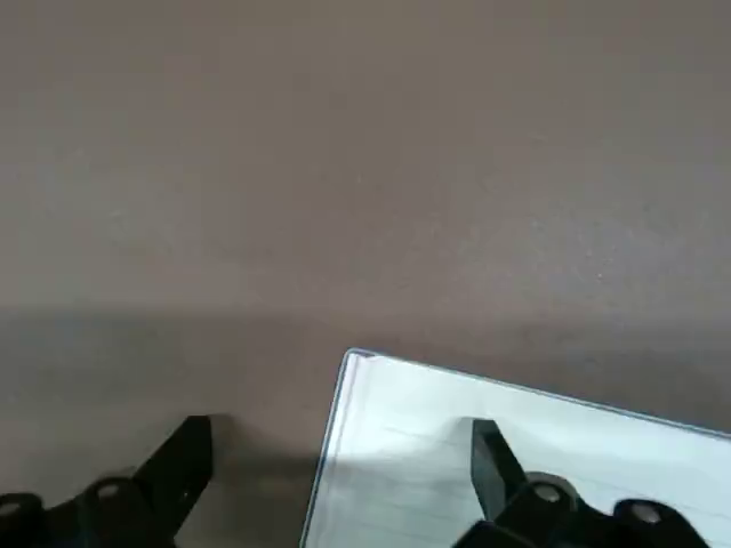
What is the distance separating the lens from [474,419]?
138mm

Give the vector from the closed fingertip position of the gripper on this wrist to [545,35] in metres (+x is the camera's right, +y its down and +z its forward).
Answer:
(0.072, -0.138, 0.001)

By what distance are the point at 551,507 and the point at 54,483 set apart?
15.6 centimetres

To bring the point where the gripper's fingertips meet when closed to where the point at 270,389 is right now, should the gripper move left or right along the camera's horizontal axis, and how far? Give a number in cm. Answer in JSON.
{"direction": "left", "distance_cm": 2.5}

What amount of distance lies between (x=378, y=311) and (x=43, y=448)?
4.81 inches

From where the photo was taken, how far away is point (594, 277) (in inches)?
6.00

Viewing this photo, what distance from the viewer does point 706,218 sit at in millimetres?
154

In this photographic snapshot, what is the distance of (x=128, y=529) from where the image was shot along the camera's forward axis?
7.7 centimetres

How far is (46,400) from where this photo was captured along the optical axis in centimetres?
14.9

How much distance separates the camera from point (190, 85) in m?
0.155

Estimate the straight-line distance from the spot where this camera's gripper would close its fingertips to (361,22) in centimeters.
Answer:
14.3

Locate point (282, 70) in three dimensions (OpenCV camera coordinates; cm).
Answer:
(-3.0, -7.4, 15.5)

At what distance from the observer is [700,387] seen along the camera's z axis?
15.1cm

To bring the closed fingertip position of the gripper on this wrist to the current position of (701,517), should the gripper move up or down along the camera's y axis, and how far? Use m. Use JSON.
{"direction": "down", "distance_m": 0.023}

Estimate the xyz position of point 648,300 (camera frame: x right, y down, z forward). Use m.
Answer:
(0.097, 0.007, 0.152)

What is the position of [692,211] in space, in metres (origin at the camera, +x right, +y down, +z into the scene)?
(0.114, -0.024, 0.154)

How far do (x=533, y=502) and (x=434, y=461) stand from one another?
52 mm

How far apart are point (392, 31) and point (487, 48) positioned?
3.4cm

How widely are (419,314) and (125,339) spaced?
3.97 inches

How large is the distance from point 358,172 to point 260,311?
0.190 feet

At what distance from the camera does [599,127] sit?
155 millimetres

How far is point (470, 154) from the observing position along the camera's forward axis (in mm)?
154
